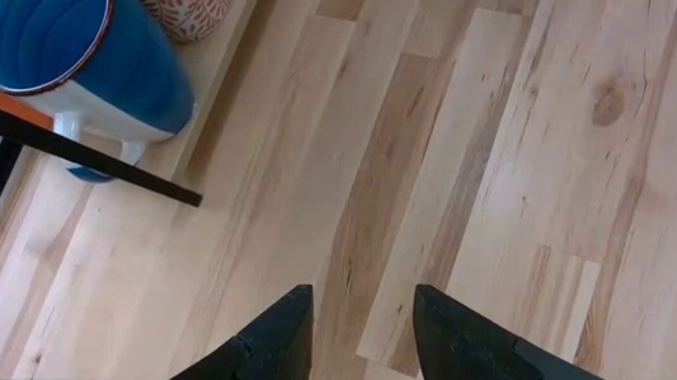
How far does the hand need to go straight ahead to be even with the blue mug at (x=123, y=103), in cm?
14.6
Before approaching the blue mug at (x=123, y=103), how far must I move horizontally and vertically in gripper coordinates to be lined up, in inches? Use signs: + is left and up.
[+5.1, +1.8]
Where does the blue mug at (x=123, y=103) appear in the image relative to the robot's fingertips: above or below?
above
